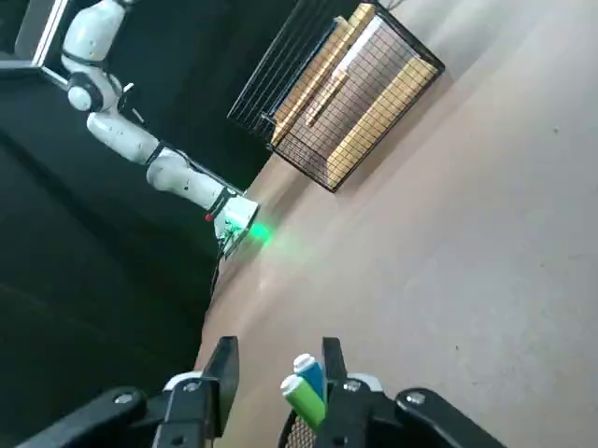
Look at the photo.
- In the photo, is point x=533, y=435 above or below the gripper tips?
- Below.
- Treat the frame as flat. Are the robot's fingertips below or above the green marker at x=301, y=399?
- Above.
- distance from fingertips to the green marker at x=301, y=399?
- ~0.021 metres.
